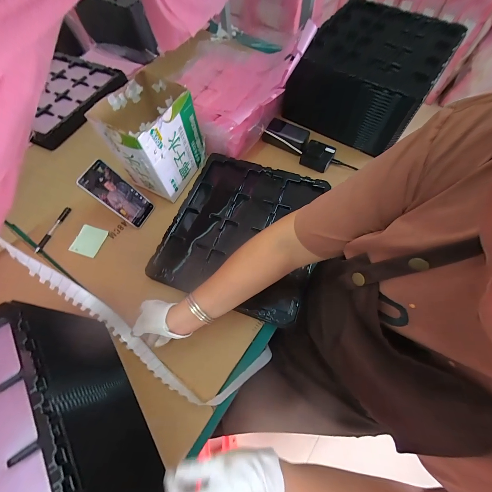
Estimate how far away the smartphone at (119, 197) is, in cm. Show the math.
Edge pixels: (86, 170), (146, 219)
Real size parallel to the image plane ≈ 18.5 cm
Apparent size = √((146 − 86)² + (219 − 170)²) = 77 px
Focal length ≈ 240 px
Distance = focal length × real size ÷ apparent size = 240 × 18.5 ÷ 77 = 57.7 cm
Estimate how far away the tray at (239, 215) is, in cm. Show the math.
Edge pixels: (175, 215), (313, 266)
Real size parallel to the image plane ≈ 36.5 cm
Apparent size = √((313 − 175)² + (266 − 215)²) = 147 px
Distance = focal length × real size ÷ apparent size = 240 × 36.5 ÷ 147 = 59.6 cm
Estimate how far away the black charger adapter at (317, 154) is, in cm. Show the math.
Edge pixels: (303, 150), (331, 162)
Real size parallel to the image plane ≈ 8.6 cm
Apparent size = √((331 − 303)² + (162 − 150)²) = 30 px
Distance = focal length × real size ÷ apparent size = 240 × 8.6 ÷ 30 = 68.8 cm
